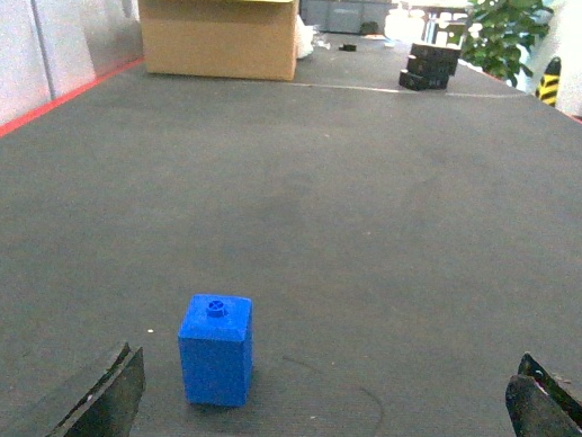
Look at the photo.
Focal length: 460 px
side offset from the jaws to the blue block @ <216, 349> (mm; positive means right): -60
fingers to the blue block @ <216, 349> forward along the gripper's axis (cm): 15.7
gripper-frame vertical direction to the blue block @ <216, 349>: down
